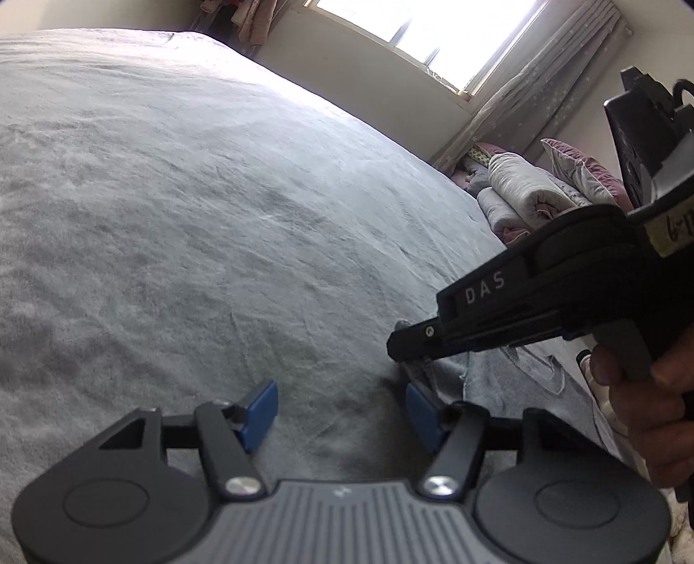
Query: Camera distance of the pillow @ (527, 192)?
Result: The camera is 35.8 inches from the pillow @ (527, 192).
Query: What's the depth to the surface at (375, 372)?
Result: It's about 8.2 inches away.
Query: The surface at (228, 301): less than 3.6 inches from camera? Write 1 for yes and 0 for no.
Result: 0
